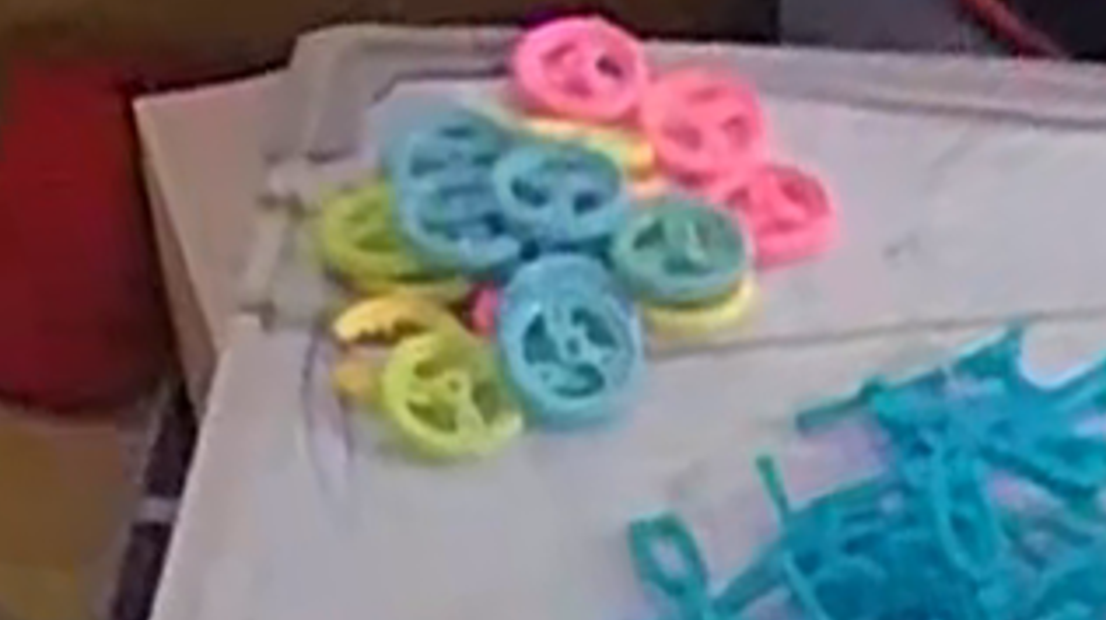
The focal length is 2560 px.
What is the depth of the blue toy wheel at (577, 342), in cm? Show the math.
Opposite edges: (566, 251), (566, 432)
True span ≈ 3.7 cm
Apparent span = 432 - 251 = 181 px
Depth = focal length * true span / apparent span = 2560 * 3.7 / 181 = 52.3 cm
